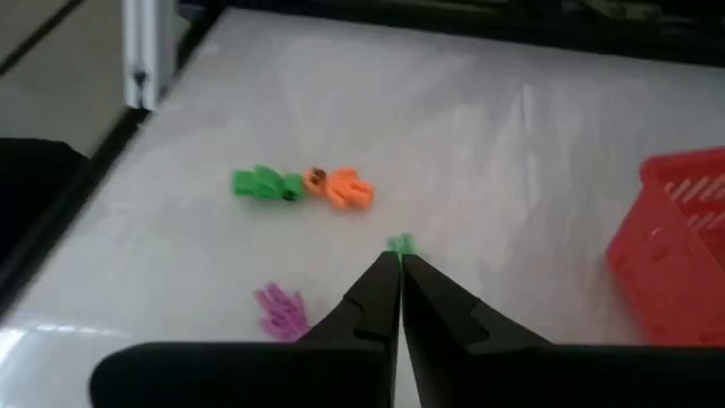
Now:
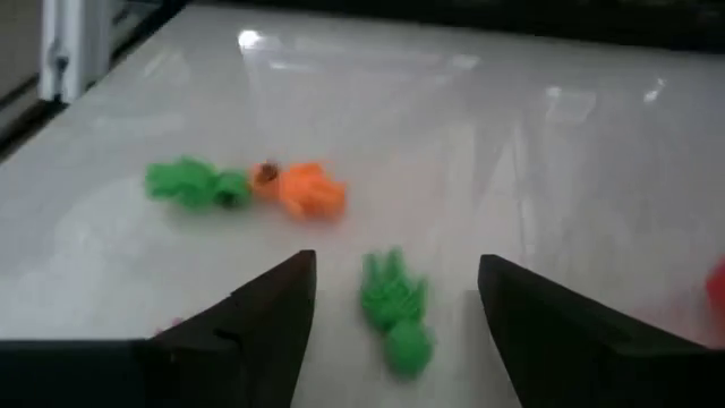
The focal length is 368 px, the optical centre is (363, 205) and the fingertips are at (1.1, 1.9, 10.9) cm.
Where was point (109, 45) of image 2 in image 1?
[174, 55]
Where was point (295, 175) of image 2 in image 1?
[338, 178]
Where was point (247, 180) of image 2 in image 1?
[303, 180]
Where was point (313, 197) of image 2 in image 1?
[352, 195]
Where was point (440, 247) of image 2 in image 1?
[444, 230]
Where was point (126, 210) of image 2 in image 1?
[213, 201]
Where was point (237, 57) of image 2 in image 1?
[274, 64]
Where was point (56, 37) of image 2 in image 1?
[136, 57]
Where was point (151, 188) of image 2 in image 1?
[234, 187]
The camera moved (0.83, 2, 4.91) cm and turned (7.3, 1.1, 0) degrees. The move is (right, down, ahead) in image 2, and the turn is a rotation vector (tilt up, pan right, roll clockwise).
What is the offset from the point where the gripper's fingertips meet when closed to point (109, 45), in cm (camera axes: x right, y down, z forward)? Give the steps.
In image 1: (174, 55)
Lens distortion: small
Without the rotation = (174, 55) rotated by (-7.3, -1.1, 0) degrees = (173, 106)
Disparity in x = 173 - 109 = 64 px
Pixels from centre = 173 - 363 = -190 px
Depth = (focal length · move right - pixels from centre · move ahead) / disparity = (368 · 0.83 - (-190) · 4.91) / 64 = (305.44 - (-932.9)) / 64 = 1238.34 / 64 = 19.3 cm
Right of the camera ≈ -13.5 cm
Down from the camera ≈ -8.6 cm
Offset = (right, down, depth) - fingertips = (-13.5, -8.6, 19.3) - (1.1, 1.9, 10.9) = (-14.6, -10.5, 8.4) cm
Between the fingers? no
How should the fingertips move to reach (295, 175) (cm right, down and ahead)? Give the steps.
In image 1: (338, 178)
Lens distortion: small
Without the rotation = (338, 178) rotated by (-7.3, -1.1, 0) degrees = (331, 225)
Disparity in y = 225 - 175 = 50 px
Pixels from centre = 225 - 205 = 20 px
Depth = (focal length · move down - pixels from centre · move ahead) / disparity = (368 · 2 - 20 · 4.91) / 50 = (736 - 98.2) / 50 = 637.8 / 50 = 12.8 cm
Right of the camera = (x - centre x) · depth / focal length = (295 - 363) · 12.8 / 368 = -2.4 cm
Down from the camera = (y - centre y) · depth / focal length = (175 - 205) · 12.8 / 368 = -1.0 cm
Offset = (right, down, depth) - fingertips = (-2.4, -1.0, 12.8) - (1.1, 1.9, 10.9) = (-3.5, -2.9, 1.9) cm
Between the fingers? no
